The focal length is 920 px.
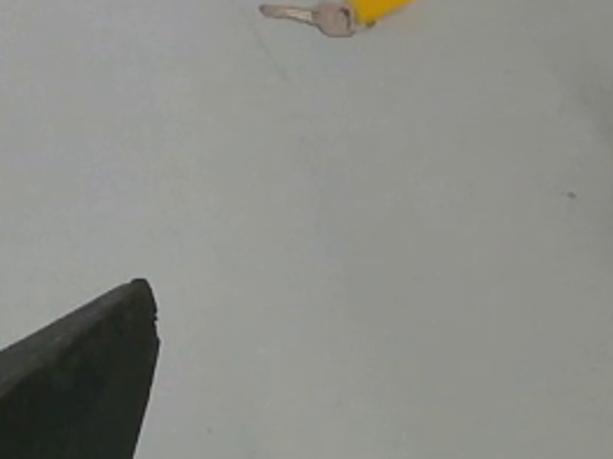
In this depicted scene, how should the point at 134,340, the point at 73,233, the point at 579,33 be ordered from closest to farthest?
the point at 134,340 → the point at 73,233 → the point at 579,33

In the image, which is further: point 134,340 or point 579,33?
point 579,33

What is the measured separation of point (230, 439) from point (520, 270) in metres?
0.163

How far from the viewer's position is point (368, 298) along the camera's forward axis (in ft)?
1.369

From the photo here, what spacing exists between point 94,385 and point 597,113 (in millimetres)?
439

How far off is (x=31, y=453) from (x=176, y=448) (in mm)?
264

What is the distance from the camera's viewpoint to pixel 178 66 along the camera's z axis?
471 millimetres

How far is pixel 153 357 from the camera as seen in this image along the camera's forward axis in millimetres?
155

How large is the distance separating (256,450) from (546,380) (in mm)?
136

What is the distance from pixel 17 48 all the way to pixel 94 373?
1.194 ft

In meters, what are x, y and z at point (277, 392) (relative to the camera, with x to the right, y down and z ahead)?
(-0.011, 0.067, 0.386)

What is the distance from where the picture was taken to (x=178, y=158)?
17.36 inches

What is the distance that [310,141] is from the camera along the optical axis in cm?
46.0

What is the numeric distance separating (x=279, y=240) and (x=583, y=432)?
0.163 meters

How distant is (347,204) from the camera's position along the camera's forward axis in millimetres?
443

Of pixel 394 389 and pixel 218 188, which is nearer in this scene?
pixel 394 389

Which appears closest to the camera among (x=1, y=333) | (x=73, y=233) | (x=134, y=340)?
(x=134, y=340)

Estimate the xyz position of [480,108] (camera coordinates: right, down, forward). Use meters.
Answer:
(0.096, -0.066, 0.494)

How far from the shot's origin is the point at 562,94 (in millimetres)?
514

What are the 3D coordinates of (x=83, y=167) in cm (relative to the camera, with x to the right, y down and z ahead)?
(-9.9, -2.8, 42.8)

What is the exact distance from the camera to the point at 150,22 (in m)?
0.483

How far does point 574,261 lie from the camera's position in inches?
17.73
